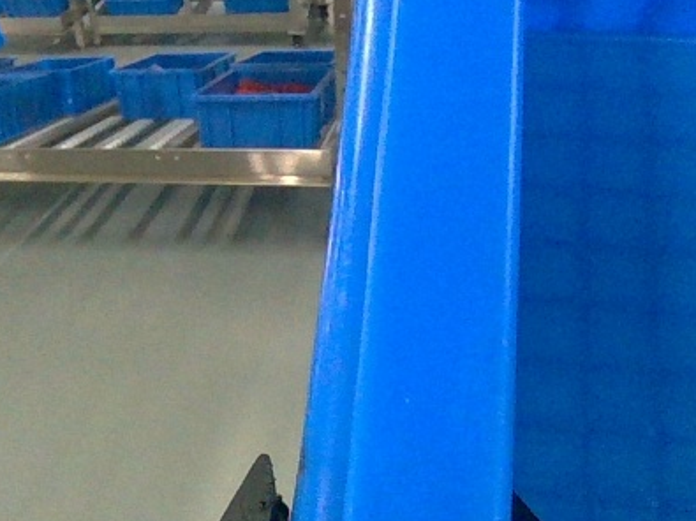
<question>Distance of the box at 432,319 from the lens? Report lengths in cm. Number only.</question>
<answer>7.2</answer>
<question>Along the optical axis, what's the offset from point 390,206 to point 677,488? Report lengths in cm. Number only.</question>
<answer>14.1</answer>
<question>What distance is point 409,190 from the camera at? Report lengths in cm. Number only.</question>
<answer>7.7</answer>
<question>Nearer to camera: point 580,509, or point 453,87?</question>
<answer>point 453,87</answer>
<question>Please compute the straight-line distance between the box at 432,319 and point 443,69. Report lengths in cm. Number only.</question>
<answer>3.0</answer>
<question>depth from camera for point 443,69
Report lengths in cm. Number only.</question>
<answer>8.4</answer>
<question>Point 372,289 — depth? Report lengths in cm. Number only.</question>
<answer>7.4</answer>
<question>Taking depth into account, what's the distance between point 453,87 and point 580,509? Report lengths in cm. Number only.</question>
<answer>17.3</answer>
